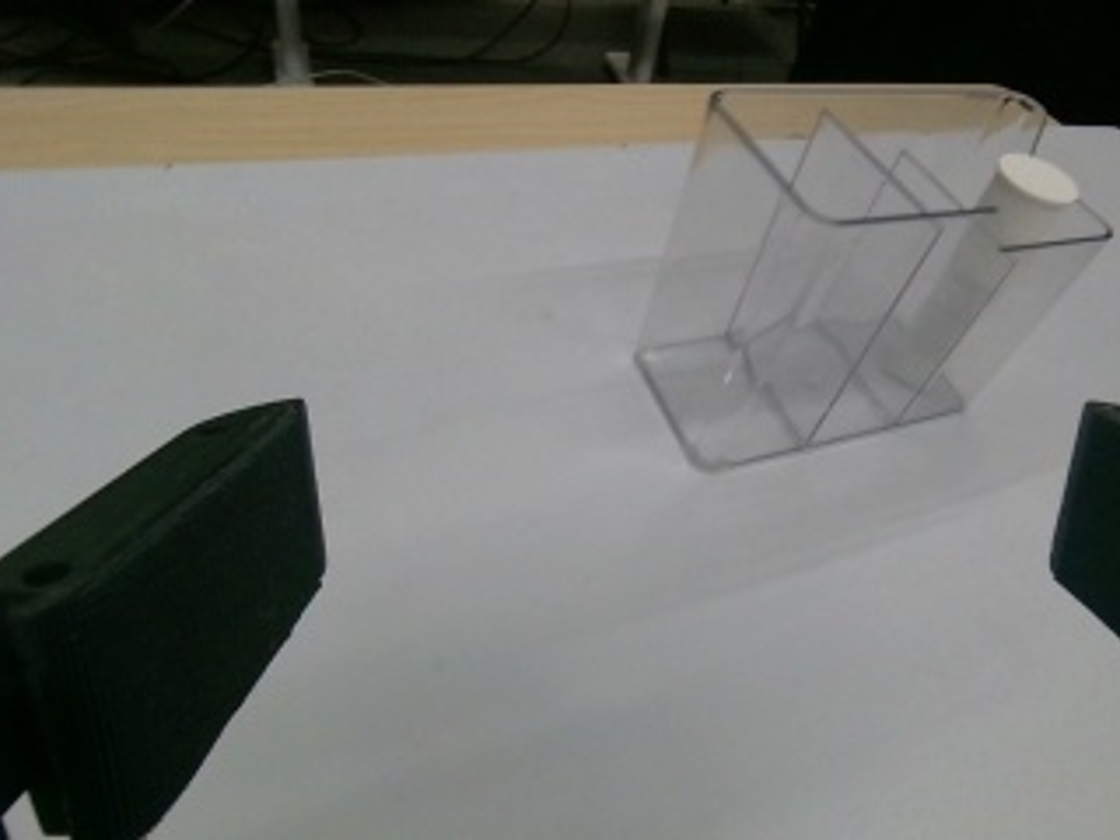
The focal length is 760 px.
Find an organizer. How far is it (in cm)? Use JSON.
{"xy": [855, 288], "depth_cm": 20.3}
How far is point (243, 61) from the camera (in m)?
1.467
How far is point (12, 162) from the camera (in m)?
0.313
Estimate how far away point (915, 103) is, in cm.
24.6
